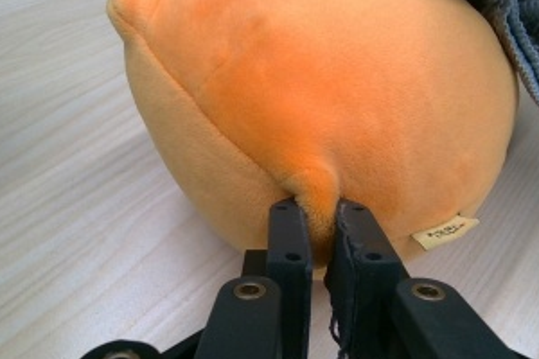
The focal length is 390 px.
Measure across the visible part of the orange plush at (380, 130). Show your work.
True size ~ 10.4 cm
Edges: (150, 130), (511, 130)
Apparent size = 511 - 150 = 361 px
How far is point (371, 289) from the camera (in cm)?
7.3
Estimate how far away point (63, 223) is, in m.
0.17
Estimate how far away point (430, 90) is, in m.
0.09
